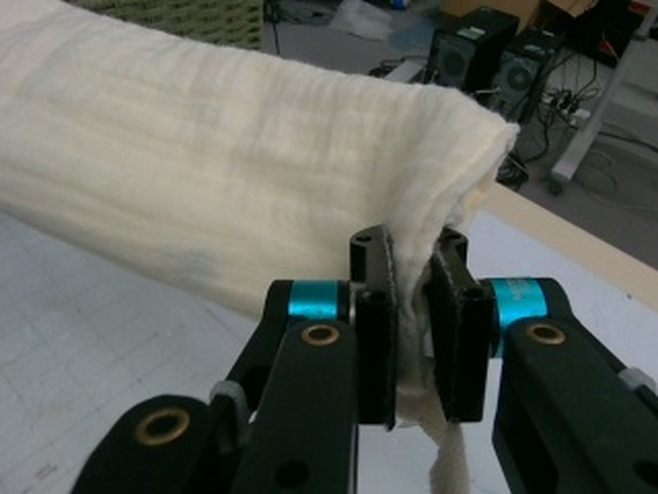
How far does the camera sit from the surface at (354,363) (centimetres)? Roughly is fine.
It's roughly 6 centimetres from the lens.
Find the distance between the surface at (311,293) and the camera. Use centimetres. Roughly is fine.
About 8 centimetres.
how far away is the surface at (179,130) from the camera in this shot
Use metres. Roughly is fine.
The surface at (179,130) sits about 0.13 metres away.
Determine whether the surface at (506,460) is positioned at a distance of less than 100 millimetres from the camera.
Yes.
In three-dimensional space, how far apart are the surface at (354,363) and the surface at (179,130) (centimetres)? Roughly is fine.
Around 10 centimetres.
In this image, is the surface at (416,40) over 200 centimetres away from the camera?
Yes.
